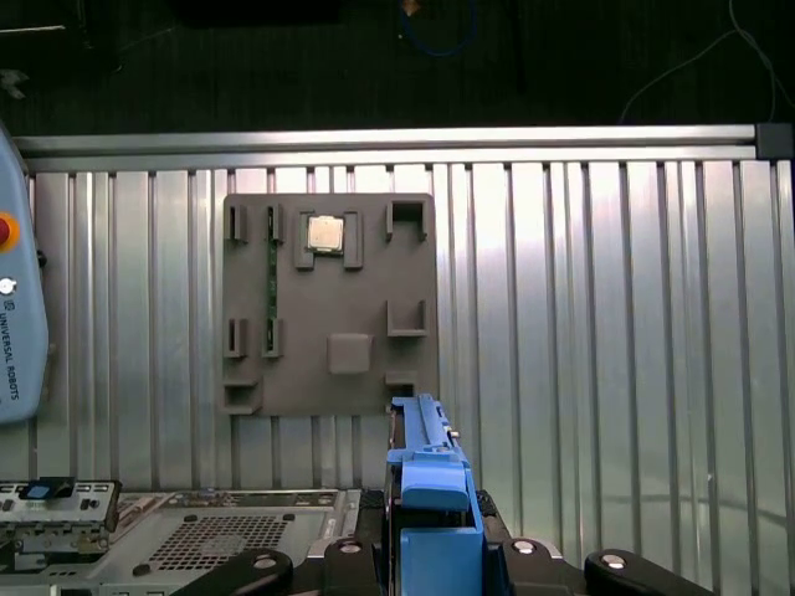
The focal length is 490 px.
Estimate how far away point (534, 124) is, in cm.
132.9
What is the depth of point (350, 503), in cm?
46.3
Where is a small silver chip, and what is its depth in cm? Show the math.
Position in the image: (327, 229)
Edge pixels: (326, 216), (326, 252)
Span in pixels = 252 - 216 = 36 px
Physical span ≈ 3.4 cm
Distance = focal length · physical span / span in pixels = 490 · 3.4 / 36 = 46.3 cm
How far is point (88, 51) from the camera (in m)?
1.199
